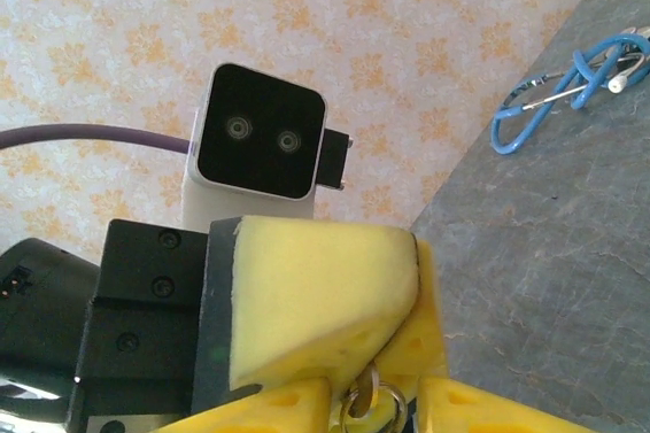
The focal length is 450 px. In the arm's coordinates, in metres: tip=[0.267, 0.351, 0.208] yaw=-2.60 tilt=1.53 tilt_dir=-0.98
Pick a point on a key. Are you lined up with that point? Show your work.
Key: at (370, 389)
Spot straight below the gripper: (373, 395)
Gap right in the image ≈ 0.003 m
Gap up in the image ≈ -0.003 m
Image right, in the arm's axes = (cos(yaw), sin(yaw)) = (cos(-2.60), sin(-2.60)) = (-0.857, -0.516)
Image up, in the arm's axes = (-sin(yaw), cos(yaw)) = (0.516, -0.857)
Move = gap right × image right + gap up × image up = 0.003 × (-0.857, -0.516) + (-0.003) × (0.516, -0.857) = (-0.004, 0.001) m
New position = tip + move = (0.267, 0.351) + (-0.004, 0.001) = (0.263, 0.352) m
Length of the move = √((-0.004)² + 0.001²) = 0.004 m
Lined up (within 0.02 m)? 0.004 < 0.02, so yes
